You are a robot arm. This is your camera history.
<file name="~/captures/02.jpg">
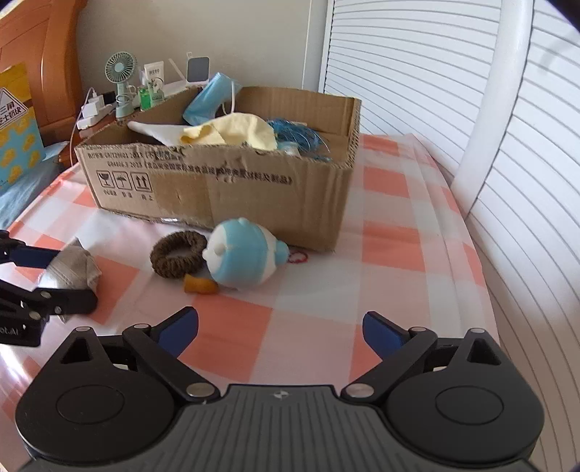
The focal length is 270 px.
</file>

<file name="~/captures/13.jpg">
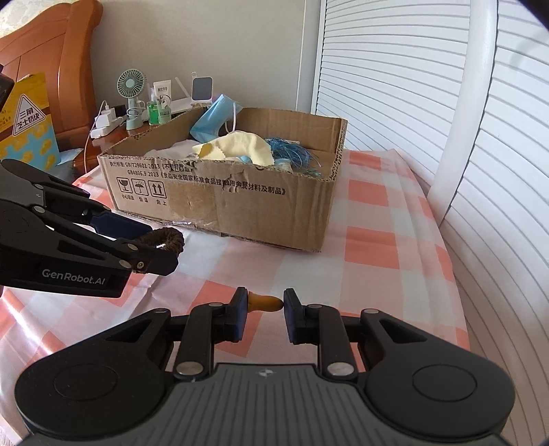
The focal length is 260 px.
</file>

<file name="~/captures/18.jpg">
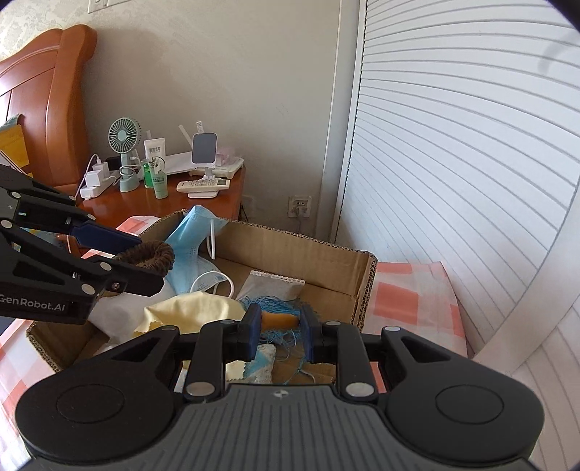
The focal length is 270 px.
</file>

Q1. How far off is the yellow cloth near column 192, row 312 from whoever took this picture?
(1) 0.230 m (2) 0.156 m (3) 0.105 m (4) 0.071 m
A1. 1

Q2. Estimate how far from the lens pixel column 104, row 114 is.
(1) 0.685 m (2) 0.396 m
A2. 1

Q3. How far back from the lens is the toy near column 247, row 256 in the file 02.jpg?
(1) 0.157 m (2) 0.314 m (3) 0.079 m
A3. 1

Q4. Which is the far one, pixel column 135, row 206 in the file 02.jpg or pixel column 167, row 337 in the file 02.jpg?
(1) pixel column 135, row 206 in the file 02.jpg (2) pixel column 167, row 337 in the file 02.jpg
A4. 1

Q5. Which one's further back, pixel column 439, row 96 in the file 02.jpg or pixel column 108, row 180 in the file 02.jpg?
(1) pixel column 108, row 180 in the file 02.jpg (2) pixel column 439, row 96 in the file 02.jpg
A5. 2

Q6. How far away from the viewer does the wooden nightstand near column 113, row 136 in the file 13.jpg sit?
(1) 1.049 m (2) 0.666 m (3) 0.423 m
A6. 2

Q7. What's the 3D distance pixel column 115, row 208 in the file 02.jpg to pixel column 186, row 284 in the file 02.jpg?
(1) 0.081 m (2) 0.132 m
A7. 2

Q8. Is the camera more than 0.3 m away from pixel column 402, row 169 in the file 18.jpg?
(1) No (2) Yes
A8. 2

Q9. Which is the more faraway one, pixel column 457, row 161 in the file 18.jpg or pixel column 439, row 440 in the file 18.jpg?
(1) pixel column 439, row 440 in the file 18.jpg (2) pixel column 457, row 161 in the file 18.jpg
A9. 2

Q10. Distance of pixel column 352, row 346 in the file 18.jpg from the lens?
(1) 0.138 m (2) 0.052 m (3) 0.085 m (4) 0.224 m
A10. 3

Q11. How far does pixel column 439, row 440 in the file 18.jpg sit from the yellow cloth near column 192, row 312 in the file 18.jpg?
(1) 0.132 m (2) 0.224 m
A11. 2

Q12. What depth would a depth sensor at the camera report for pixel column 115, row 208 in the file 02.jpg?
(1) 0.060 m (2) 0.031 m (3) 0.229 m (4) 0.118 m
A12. 3

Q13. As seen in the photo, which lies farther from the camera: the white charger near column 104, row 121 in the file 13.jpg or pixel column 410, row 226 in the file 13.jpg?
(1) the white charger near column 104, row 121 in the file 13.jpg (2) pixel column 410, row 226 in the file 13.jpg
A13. 1

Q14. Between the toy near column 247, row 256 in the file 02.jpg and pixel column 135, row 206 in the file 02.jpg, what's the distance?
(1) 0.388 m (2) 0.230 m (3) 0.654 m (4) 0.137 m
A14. 4

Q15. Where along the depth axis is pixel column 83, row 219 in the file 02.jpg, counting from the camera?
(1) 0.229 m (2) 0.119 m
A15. 1

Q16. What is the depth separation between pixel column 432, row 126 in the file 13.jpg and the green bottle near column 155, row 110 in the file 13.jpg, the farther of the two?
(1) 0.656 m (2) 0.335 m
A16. 2

